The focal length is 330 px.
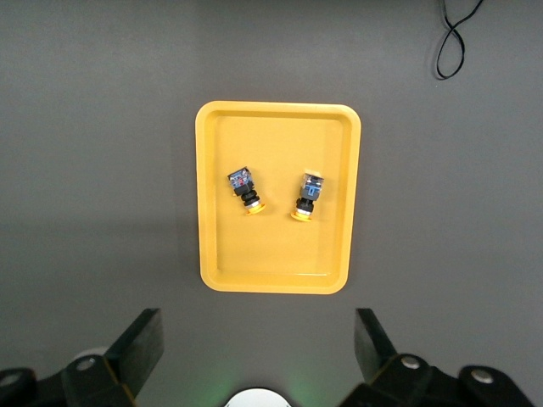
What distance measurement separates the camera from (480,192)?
57.1cm

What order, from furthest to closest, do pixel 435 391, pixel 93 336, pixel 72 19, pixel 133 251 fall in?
pixel 93 336, pixel 133 251, pixel 72 19, pixel 435 391

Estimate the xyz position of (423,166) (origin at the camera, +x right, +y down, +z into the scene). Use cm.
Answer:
(25.8, -6.6, 56.3)

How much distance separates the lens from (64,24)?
1.696ft

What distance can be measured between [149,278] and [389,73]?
0.560m

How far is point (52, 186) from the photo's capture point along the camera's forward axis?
1.918ft

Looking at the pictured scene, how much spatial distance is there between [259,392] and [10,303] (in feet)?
1.732

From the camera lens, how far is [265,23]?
51.1 cm

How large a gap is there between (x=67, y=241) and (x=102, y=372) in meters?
0.607

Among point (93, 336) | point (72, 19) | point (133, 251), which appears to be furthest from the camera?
point (93, 336)

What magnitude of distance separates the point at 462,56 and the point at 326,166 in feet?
0.900

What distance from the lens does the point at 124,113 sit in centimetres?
55.0

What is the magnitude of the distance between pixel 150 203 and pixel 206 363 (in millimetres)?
350

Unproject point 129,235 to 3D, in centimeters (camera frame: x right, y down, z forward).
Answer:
(-26.8, 5.7, 60.6)

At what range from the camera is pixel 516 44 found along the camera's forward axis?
1.676ft

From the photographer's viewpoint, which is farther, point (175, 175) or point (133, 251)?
point (133, 251)

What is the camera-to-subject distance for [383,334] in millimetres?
125

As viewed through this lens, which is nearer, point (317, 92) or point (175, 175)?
point (317, 92)

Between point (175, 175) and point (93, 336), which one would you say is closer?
point (175, 175)

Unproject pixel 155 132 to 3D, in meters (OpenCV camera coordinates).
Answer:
(-0.201, -0.123, 0.558)

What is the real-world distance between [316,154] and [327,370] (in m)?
0.443

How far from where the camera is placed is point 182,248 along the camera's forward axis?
2.003 feet

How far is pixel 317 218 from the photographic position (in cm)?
59.0
